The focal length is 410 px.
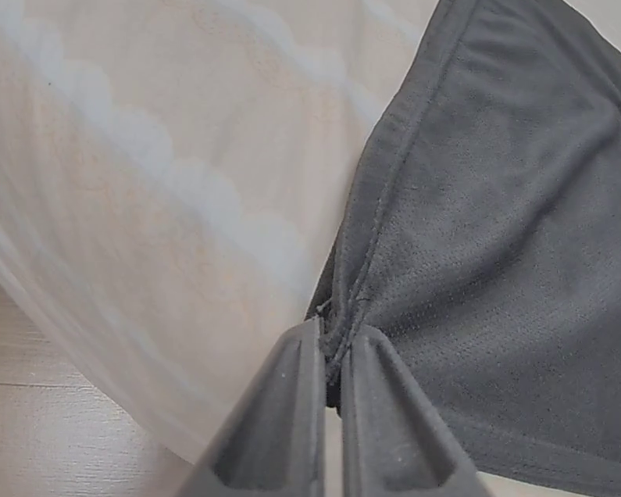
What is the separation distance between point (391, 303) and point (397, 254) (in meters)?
0.016

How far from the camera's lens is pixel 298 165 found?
13.9 centimetres

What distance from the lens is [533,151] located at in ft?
0.612

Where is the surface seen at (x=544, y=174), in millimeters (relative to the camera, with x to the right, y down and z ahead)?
(115, -31, 181)

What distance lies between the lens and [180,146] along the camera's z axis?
0.127 m

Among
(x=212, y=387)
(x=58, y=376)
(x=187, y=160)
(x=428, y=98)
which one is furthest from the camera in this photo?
(x=58, y=376)

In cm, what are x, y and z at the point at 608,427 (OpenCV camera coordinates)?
(12.1, 8.4, 14.8)

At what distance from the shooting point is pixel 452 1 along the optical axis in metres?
0.222

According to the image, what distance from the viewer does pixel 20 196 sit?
5.81 inches

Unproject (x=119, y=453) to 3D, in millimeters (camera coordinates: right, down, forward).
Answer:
(-214, 244, 443)

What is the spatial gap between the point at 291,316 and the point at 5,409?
0.472 m

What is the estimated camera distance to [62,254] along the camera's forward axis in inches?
5.95

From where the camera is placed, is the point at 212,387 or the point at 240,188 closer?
the point at 240,188

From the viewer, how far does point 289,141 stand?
0.141 metres

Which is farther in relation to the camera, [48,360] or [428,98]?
[48,360]

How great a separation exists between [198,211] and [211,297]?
0.027 meters

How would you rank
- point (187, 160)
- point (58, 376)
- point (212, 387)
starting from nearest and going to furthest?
point (187, 160) < point (212, 387) < point (58, 376)

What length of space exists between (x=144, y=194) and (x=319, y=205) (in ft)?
0.187

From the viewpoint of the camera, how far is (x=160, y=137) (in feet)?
0.413

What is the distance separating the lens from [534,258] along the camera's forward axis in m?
0.162

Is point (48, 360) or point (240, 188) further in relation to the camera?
point (48, 360)

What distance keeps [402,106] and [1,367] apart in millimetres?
516

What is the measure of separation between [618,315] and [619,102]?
0.182m
